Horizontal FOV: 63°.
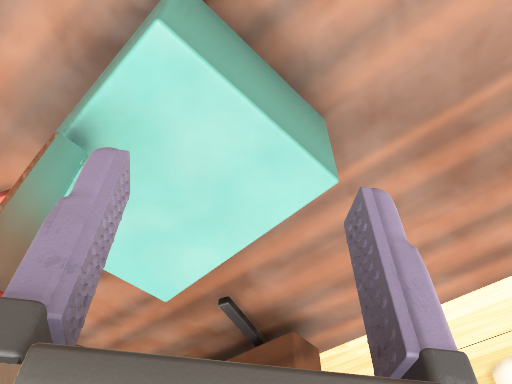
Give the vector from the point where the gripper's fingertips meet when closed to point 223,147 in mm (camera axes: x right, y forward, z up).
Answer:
(-11, 61, 19)

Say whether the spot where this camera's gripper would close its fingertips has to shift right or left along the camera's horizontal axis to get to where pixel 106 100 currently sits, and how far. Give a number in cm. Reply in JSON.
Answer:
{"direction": "left", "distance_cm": 5.9}

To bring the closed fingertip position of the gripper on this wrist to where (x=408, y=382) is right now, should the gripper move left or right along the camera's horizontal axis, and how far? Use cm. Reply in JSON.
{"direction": "right", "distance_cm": 2.9}

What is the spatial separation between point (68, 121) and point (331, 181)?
12.9 centimetres

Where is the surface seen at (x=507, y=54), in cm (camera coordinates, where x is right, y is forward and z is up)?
(13.4, 22.4, 7.3)

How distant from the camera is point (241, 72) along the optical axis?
0.618ft

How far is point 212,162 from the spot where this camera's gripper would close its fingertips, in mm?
70

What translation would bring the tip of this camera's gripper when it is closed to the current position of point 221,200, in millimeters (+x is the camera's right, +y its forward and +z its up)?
(-14, 81, -5)

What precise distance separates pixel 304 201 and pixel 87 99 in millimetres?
112

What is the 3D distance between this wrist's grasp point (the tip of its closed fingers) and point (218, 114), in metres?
0.061

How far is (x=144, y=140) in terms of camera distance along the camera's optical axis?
7.44 inches

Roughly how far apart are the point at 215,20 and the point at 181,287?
153 mm

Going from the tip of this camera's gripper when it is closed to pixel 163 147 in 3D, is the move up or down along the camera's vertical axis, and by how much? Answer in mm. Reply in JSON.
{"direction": "up", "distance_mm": 19}

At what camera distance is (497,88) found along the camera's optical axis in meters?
0.237

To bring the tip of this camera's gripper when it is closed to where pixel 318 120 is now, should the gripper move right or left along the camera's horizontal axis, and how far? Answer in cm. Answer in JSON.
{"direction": "right", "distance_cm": 3.9}

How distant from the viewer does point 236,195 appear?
210mm

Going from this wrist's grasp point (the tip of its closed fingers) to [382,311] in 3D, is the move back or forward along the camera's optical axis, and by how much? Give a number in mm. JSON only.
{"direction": "back", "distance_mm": 29}

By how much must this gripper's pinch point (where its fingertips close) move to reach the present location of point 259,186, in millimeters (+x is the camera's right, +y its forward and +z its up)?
(5, 76, 2)

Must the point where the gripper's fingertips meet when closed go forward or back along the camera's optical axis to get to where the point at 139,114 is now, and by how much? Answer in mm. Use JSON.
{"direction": "forward", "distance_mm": 50}

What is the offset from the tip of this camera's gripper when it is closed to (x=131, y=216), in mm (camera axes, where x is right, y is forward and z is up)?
(-61, 89, -14)
